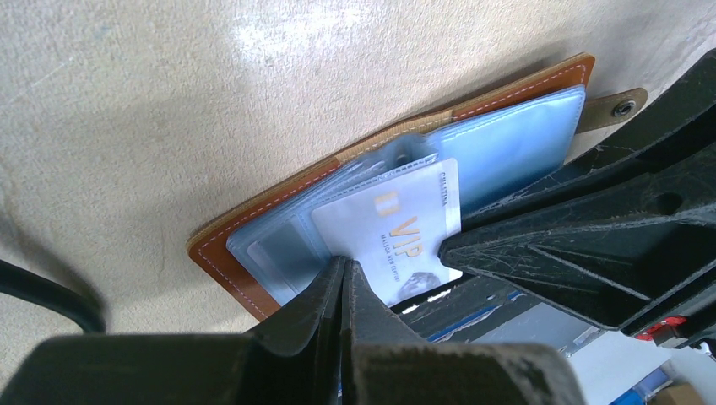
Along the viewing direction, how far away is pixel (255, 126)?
4.1 inches
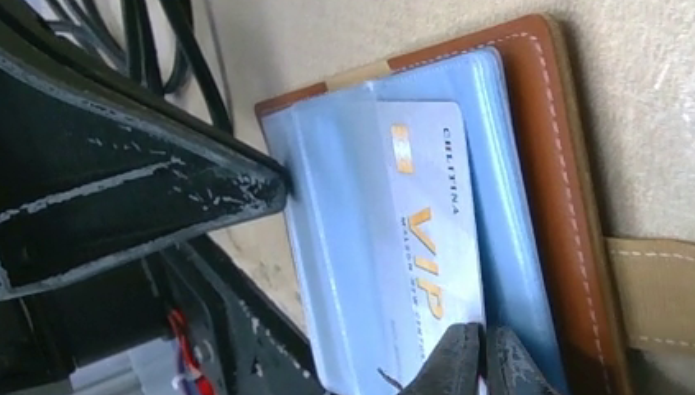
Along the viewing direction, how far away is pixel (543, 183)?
5.0 inches
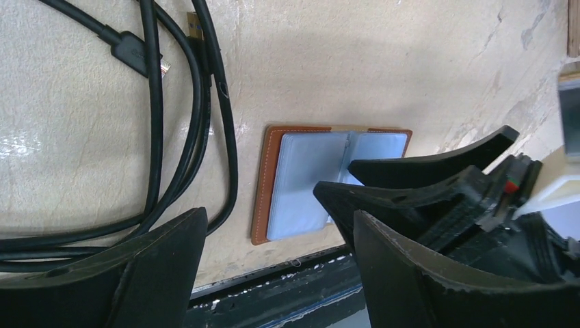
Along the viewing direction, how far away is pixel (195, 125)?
6.5 inches
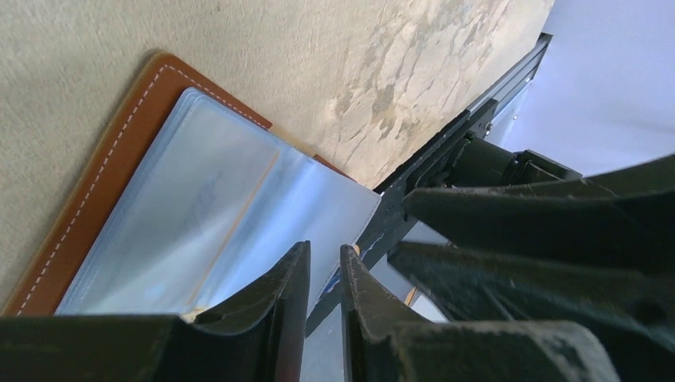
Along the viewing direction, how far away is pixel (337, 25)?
6.2 inches
